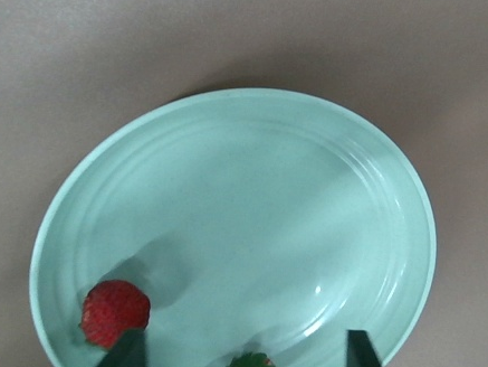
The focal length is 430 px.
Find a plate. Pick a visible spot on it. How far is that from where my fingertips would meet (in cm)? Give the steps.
Where the fingertips would meet: at (246, 346), depth ≈ 16.4 cm
Plate: at (237, 189), depth ≈ 21.5 cm
Forward = object depth - fingertip depth = 21.5 - 16.4 = 5.1 cm
Right of the fingertips ≈ -0.8 cm
Down from the fingertips ≈ -5.9 cm
Straight-line distance = √(forward² + right² + down²) = √(5.1² + (-0.8)² + (-5.9)²) = 7.8 cm
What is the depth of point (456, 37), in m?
0.214
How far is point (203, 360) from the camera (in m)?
0.245
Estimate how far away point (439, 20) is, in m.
0.210
